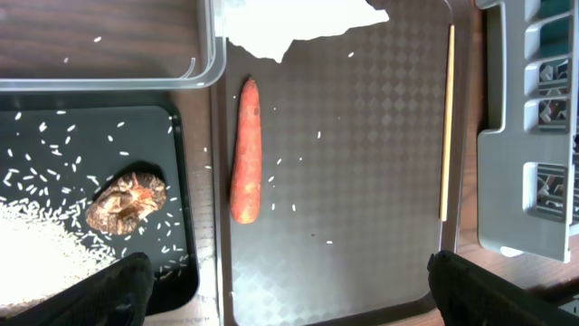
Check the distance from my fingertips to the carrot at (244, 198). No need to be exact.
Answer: 19 cm.
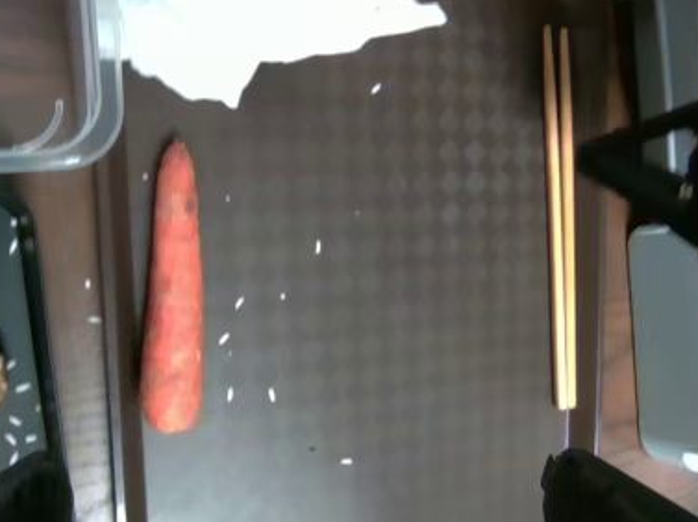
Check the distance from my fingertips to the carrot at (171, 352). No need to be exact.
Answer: 19 cm.
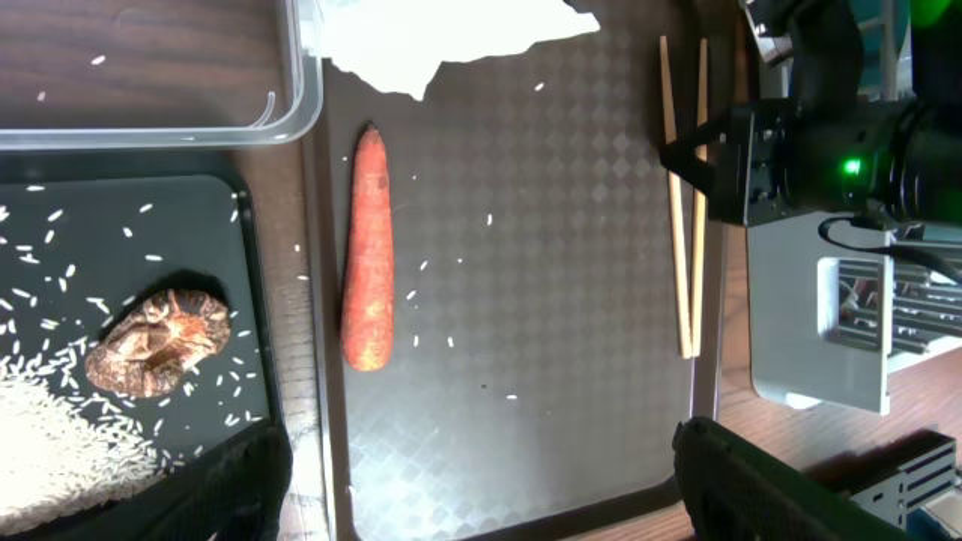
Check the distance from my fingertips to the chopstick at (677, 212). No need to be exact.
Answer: 32 cm.
